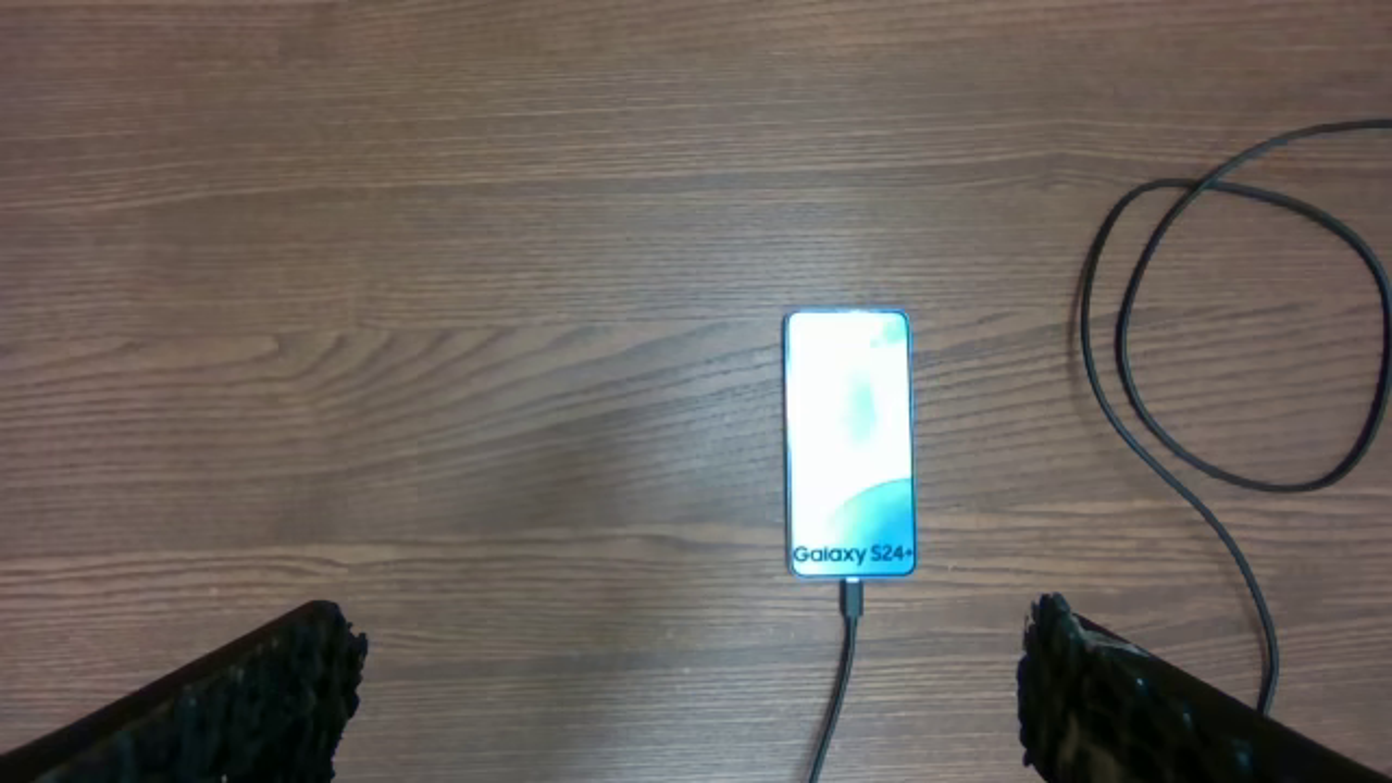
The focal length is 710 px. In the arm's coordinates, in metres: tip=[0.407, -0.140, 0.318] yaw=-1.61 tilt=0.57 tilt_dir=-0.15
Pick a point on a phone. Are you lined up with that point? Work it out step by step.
Phone: at (849, 355)
Going straight down, the gripper lands at: (653, 512)
Offset right in the image ≈ 0.113 m
Offset up in the image ≈ 0.094 m
Image right, in the arm's axes = (cos(yaw), sin(yaw)) = (cos(-1.61), sin(-1.61)) = (-0.039, -0.999)
Image up, in the arm's axes = (-sin(yaw), cos(yaw)) = (0.999, -0.039)
Move = offset right * image right + offset up * image up = 0.113 * (-0.039, -0.999) + 0.094 * (0.999, -0.039) = (0.089, -0.117) m
Goal = tip + move = (0.407, -0.140) + (0.089, -0.117) = (0.496, -0.257) m
Length of the move = sqrt(0.089^2 + (-0.117)^2) = 0.147 m
Lined up (within 0.02 m)? 0.147 >= 0.02, so no
